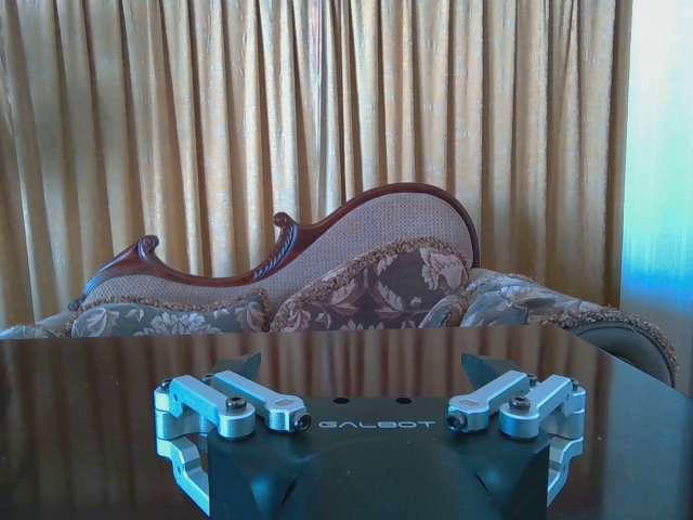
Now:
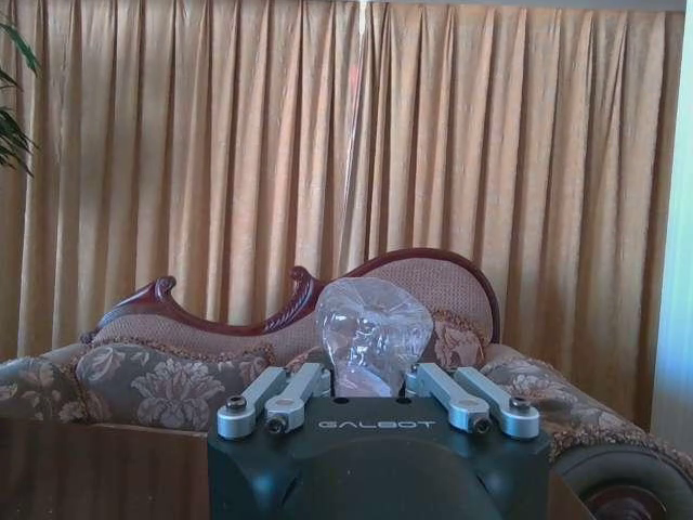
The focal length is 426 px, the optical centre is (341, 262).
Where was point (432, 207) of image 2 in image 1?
[404, 147]
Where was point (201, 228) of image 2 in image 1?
[175, 188]
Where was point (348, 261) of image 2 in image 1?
[326, 206]
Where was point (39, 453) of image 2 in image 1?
[85, 354]
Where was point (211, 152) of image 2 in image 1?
[175, 109]
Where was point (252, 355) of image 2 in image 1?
[246, 301]
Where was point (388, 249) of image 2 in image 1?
[365, 189]
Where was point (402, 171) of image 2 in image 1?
[371, 113]
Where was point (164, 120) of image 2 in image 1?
[120, 79]
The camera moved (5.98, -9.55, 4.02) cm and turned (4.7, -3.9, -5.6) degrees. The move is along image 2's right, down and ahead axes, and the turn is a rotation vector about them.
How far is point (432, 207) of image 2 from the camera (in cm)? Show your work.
Same point in image 1: (404, 147)
Lens distortion: small
Corrected for the turn = (404, 147) rotated by (-4.7, 3.9, 5.6) degrees = (442, 190)
Shift in y = 190 − 207 = -17 px
Pixels from centre = 190 − 262 = -72 px
Depth = (focal length × move down − pixels from centre × move ahead) ÷ shift = (426 × (-9.55) − (-72) × 4.02) ÷ (-17) = (-4068.3 − (-289.44)) ÷ (-17) = -3778.86 ÷ (-17) = 222.3 cm
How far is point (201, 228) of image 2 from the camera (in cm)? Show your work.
Same point in image 1: (175, 188)
Lens distortion: small
Corrected for the turn = (175, 188) rotated by (-4.7, 3.9, 5.6) degrees = (215, 211)
Shift in y = 211 − 228 = -17 px
Pixels from centre = 211 − 262 = -51 px
Depth = (focal length × move down − pixels from centre × move ahead) ÷ shift = (426 × (-9.55) − (-51) × 4.02) ÷ (-17) = (-4068.3 − (-205.02)) ÷ (-17) = -3863.28 ÷ (-17) = 227.3 cm
